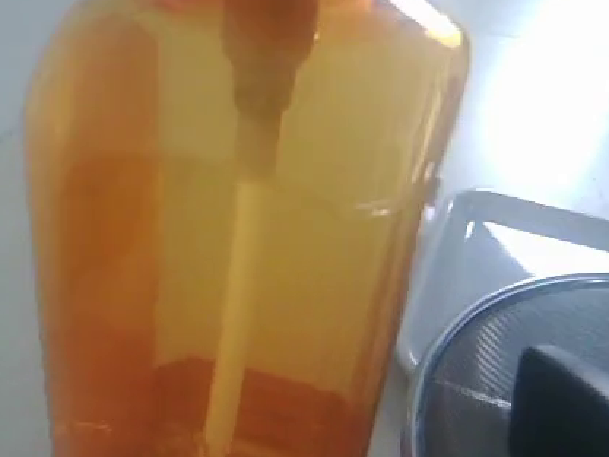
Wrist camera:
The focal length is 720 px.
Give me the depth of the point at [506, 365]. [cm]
25.9 cm
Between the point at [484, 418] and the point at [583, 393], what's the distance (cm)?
15.3 cm
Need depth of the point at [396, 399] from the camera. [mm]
330 mm
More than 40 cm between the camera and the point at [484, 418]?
no
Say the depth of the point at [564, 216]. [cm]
46.1 cm
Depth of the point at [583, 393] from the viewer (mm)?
92 mm
